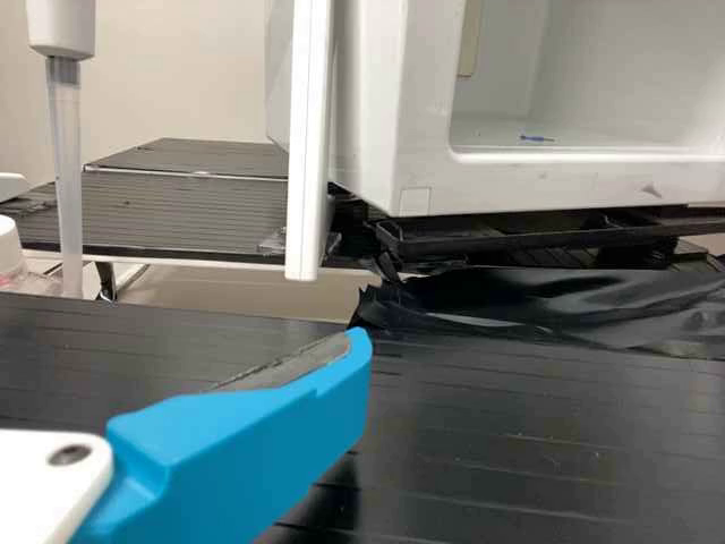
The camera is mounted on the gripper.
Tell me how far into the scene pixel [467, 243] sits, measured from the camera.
30.5 cm
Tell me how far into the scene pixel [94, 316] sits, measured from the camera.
26.1 cm
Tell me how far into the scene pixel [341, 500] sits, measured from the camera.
15.8 cm
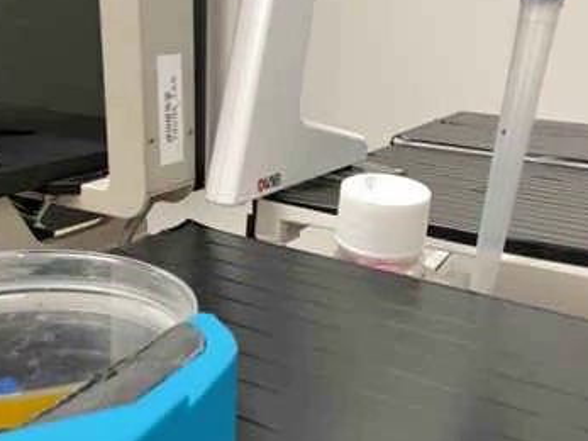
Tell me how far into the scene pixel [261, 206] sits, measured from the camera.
42.2 cm
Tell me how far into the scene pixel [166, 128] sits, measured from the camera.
39.1 cm
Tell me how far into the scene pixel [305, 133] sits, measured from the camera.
44.5 cm
